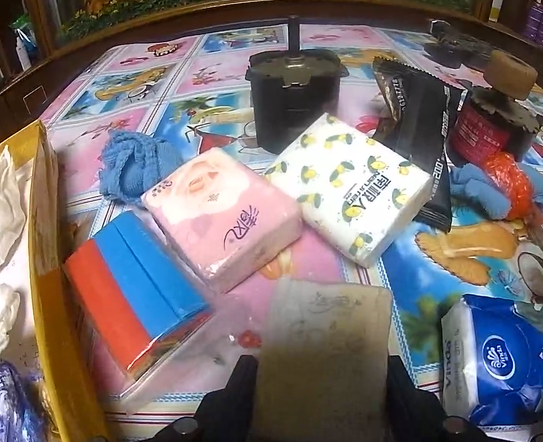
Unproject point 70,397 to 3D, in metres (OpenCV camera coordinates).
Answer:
(-0.076, 0.057, 0.086)

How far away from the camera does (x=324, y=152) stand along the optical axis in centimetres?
16.0

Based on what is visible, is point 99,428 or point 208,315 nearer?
point 99,428

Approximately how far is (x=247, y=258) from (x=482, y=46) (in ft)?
1.704

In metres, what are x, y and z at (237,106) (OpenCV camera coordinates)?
(-0.033, -0.105, 0.280)

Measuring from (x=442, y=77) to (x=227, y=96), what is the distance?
0.260 meters

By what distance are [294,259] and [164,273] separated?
6.4 cm

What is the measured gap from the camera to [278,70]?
0.188m

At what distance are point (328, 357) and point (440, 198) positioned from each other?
0.117 metres

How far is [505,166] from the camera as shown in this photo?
0.512ft

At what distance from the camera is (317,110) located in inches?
7.57

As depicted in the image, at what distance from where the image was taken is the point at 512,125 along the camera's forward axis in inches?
6.03

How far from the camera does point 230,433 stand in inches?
2.90

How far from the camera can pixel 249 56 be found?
38.7 cm

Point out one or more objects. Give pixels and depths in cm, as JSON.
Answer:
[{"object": "lemon-print pack", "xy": [353, 194], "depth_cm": 14.5}, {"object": "black pot", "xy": [295, 95], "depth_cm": 18.2}, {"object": "pink pack", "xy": [228, 215], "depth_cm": 15.1}, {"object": "blue cloth", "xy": [134, 163], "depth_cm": 18.1}, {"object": "black foil bag", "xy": [420, 132], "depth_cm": 17.4}, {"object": "yellow box", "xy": [53, 262], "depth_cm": 14.2}]

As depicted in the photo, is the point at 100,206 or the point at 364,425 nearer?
the point at 364,425

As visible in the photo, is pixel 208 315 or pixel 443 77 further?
pixel 443 77

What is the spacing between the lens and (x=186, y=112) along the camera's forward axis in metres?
0.284
